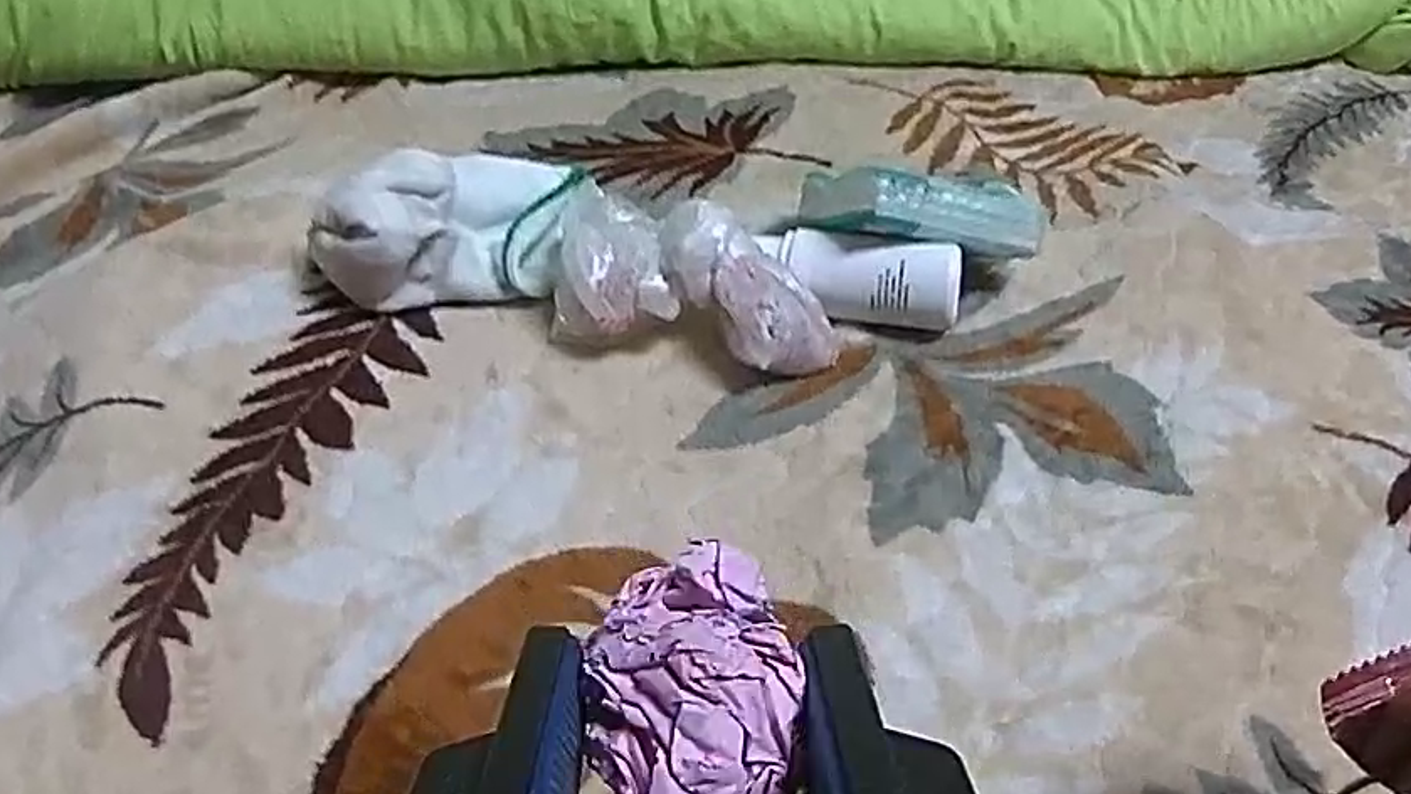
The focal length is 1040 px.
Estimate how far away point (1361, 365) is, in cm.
33.0
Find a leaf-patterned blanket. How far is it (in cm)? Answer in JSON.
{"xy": [1120, 584], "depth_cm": 25.8}
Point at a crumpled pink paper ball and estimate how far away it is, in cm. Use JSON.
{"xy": [695, 714], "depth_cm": 10.3}
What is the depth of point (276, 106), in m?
0.49
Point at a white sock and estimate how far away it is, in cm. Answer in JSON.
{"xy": [422, 239], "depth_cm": 33.8}
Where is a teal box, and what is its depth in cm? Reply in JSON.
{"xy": [927, 214], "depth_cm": 33.0}
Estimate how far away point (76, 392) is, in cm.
30.4
